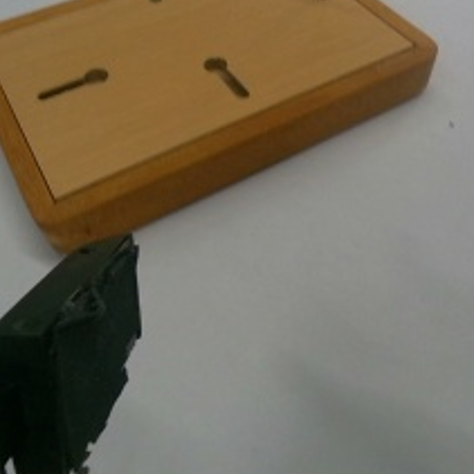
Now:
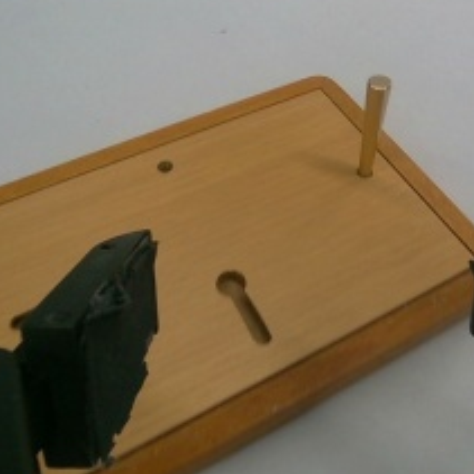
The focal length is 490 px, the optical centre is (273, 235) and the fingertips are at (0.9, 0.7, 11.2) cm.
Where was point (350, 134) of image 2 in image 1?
out of view
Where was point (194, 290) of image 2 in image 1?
[184, 71]
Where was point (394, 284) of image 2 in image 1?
[346, 60]
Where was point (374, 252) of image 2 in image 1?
[329, 43]
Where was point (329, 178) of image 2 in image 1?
[291, 0]
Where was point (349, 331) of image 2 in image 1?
[310, 88]
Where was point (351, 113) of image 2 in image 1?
out of view
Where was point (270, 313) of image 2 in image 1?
[247, 81]
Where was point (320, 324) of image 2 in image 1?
[287, 85]
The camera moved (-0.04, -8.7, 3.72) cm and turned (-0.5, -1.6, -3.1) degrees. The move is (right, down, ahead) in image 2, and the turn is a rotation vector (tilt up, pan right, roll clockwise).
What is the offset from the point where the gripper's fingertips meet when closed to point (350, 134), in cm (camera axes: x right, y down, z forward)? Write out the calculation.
Match in image 1: out of view, so can't triangulate
Estimated depth: about 19.7 cm
Right of the camera = (x - centre x) * depth / focal length = (350 - 273) * 19.7 / 490 = 3.1 cm
Down from the camera = (y - centre y) * depth / focal length = (134 - 235) * 19.7 / 490 = -4.1 cm
Offset = (right, down, depth) - fingertips = (3.1, -4.1, 19.7) - (0.9, 0.7, 11.2) = (2.2, -4.8, 8.5) cm
Would the fingertips close on that exact spot? no
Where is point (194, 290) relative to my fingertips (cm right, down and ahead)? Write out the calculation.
Match in image 1: (184, 71)
Lens distortion: small
With the camera's turn undone = (184, 71) rotated by (0.5, 1.6, 3.1) degrees = (207, 63)
Disparity in y = 63 - 290 = -227 px
Pixels from centre = 63 - 235 = -172 px
Depth = (focal length * move down - pixels from centre * move ahead) / disparity = (490 * (-8.7) - (-172) * 3.72) / (-227) = (-4263 - (-639.84)) / (-227) = -3623.16 / (-227) = 16.0 cm
Right of the camera = (x - centre x) * depth / focal length = (194 - 273) * 16.0 / 490 = -2.6 cm
Down from the camera = (y - centre y) * depth / focal length = (290 - 235) * 16.0 / 490 = 1.8 cm
Offset = (right, down, depth) - fingertips = (-2.6, 1.8, 16.0) - (0.9, 0.7, 11.2) = (-3.5, 1.1, 4.8) cm
Would the fingertips close on that exact spot? no
